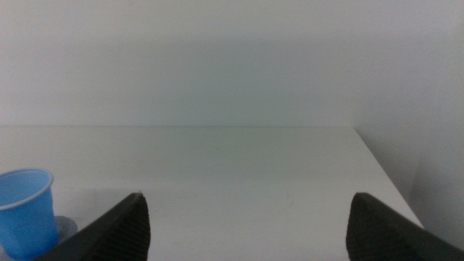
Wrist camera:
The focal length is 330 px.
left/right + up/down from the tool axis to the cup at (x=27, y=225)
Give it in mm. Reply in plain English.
204 mm left and 123 mm down, roughly.
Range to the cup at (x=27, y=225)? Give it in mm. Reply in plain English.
319 mm from the camera.
